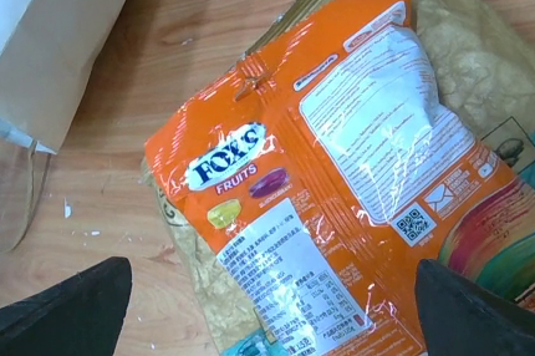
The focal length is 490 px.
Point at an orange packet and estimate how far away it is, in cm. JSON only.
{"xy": [321, 167], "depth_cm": 18.7}
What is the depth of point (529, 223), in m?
0.170
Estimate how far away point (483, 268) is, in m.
0.173
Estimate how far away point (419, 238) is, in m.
0.171
